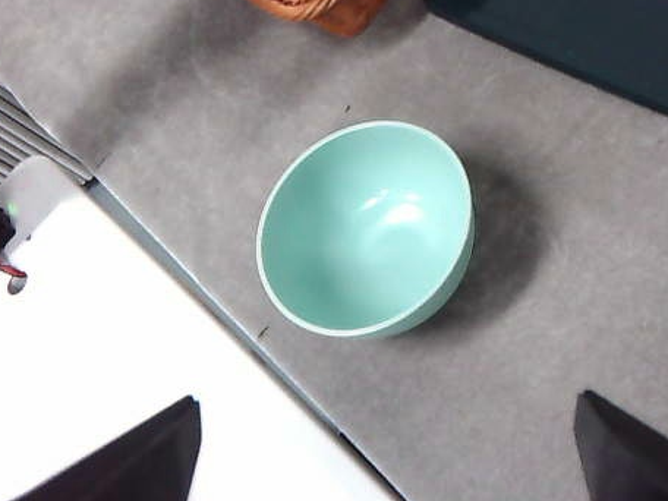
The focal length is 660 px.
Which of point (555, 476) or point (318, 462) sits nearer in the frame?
point (555, 476)

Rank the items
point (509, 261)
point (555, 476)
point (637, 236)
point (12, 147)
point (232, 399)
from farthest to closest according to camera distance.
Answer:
point (12, 147)
point (232, 399)
point (509, 261)
point (637, 236)
point (555, 476)

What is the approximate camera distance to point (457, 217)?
348 mm

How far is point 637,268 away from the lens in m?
0.32

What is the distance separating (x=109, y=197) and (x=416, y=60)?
25.6 cm

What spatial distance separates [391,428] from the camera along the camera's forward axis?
34.4 cm

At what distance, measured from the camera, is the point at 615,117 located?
35.2 centimetres

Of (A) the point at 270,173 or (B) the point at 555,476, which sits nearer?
(B) the point at 555,476

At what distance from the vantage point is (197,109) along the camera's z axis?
0.51m

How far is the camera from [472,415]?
12.87 inches

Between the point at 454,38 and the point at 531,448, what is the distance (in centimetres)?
26.1

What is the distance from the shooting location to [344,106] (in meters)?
0.45

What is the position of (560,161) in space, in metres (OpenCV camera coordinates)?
(0.125, -0.049, 0.358)

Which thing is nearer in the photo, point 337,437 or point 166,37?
point 337,437

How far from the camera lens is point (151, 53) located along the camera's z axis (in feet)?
1.84

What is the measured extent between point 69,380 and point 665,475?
43.6cm

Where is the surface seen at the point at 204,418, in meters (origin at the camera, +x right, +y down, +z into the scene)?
(-0.076, 0.099, 0.399)

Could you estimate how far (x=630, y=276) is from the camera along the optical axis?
1.039 ft

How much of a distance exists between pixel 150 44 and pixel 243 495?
1.246 ft

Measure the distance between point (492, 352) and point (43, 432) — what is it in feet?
0.99

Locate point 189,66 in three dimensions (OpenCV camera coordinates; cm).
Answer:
(-11.3, -14.5, 53.3)

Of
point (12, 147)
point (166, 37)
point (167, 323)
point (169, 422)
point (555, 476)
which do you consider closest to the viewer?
point (169, 422)
